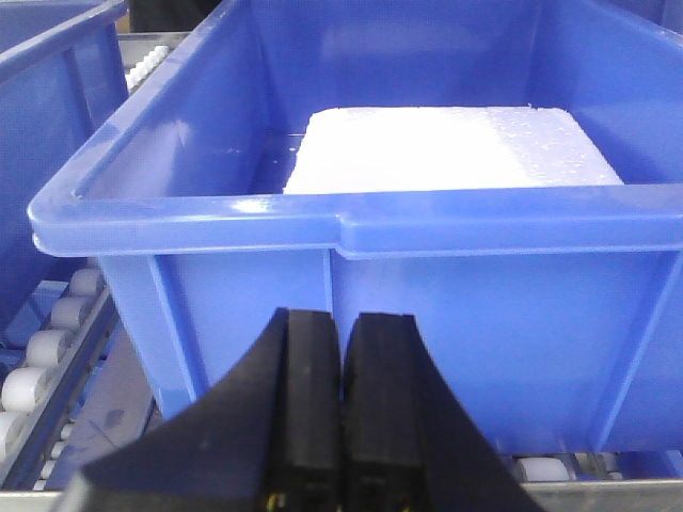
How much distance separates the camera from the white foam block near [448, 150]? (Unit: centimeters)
42.5 cm
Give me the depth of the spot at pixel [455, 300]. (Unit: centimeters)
22.1 cm
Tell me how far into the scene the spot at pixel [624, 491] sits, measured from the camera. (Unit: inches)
10.4 in
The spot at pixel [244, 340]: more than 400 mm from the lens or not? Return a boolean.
False
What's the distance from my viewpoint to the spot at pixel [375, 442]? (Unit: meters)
0.076 m
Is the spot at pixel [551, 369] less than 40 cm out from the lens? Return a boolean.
True
